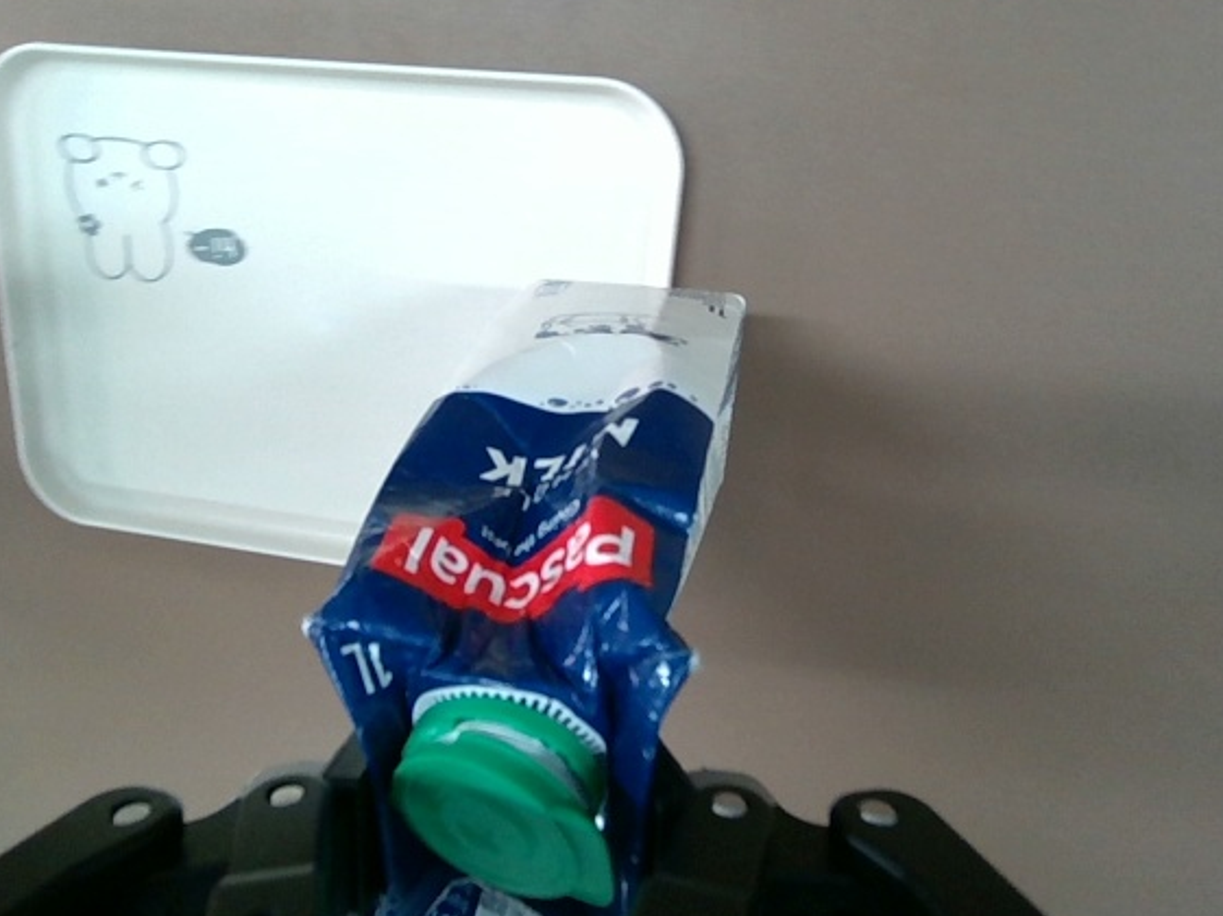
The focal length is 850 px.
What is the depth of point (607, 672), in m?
0.120
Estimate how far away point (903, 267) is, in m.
0.328
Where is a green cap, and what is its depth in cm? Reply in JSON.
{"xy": [506, 788], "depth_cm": 11.2}
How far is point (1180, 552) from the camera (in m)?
0.339
